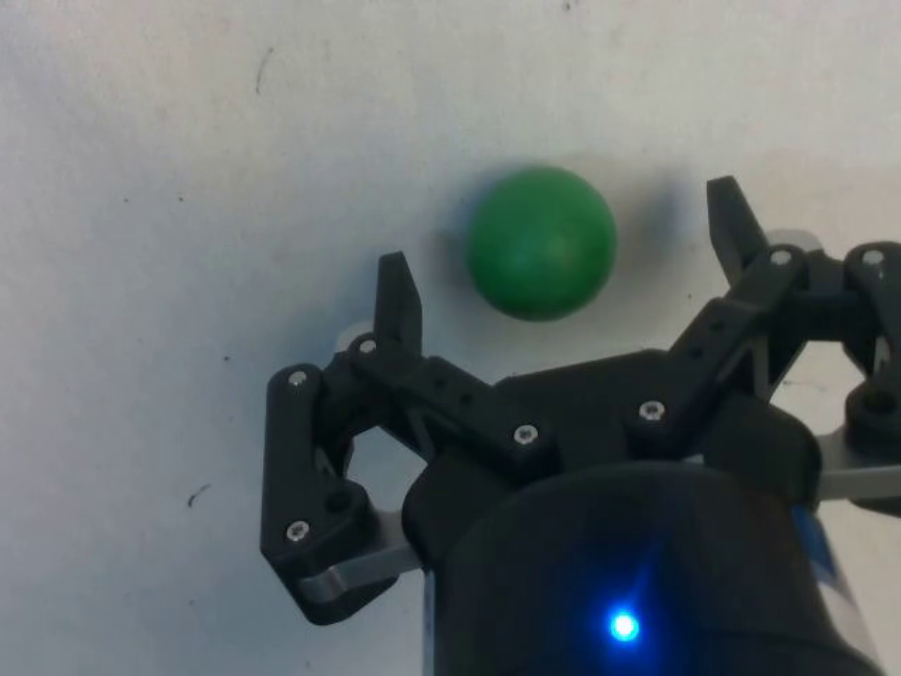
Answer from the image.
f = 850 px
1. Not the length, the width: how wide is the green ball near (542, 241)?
About 0.041 meters
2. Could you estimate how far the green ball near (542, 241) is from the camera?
About 0.219 meters
